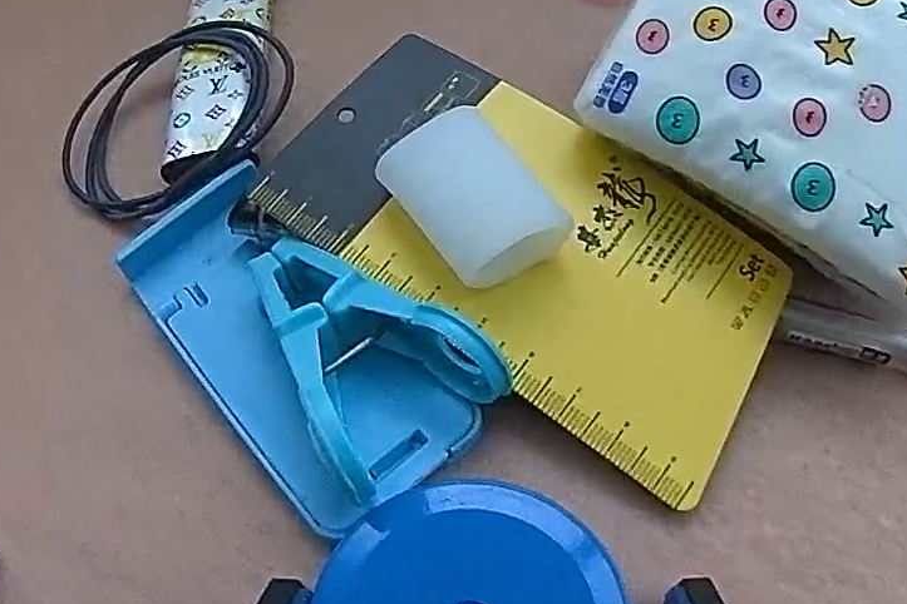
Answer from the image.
If the picture were mirrored vertically, on which side of the pen seen at [873, 350] would the white cap seen at [469, 191] show up, left or right?
left
Moving the pen seen at [873, 350] only sideways to close the gap with the white cap seen at [469, 191], does it go right or left?
left
If a scanner read this picture from top to bottom, which of the pen seen at [873, 350] or the white cap seen at [469, 191] would get scanned last?
the pen
